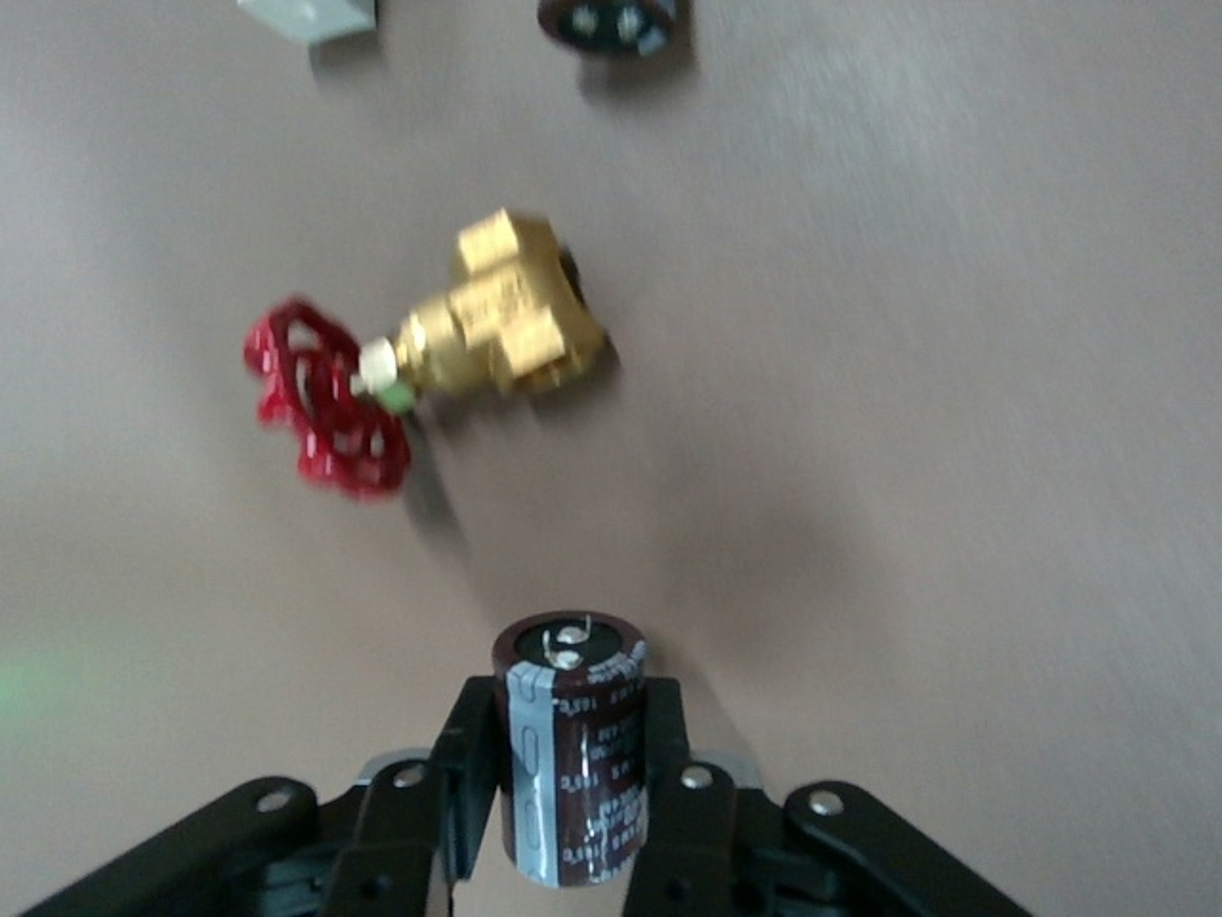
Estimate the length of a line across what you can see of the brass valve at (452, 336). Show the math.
Physical span ≈ 5.8 cm
Endpoints: (352, 386), (571, 278)
Apparent span = √((571 − 352)² + (386 − 278)²) = 244 px
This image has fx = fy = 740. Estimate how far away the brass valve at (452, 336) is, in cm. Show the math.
Depth = focal length × physical span / apparent span = 740 × 5.8 / 244 = 17.6 cm
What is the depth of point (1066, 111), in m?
0.141
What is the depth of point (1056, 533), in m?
0.147
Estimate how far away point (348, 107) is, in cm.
20.6
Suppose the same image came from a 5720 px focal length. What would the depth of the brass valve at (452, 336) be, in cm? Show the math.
Depth = focal length × physical span / apparent span = 5720 × 5.8 / 244 = 136.0 cm
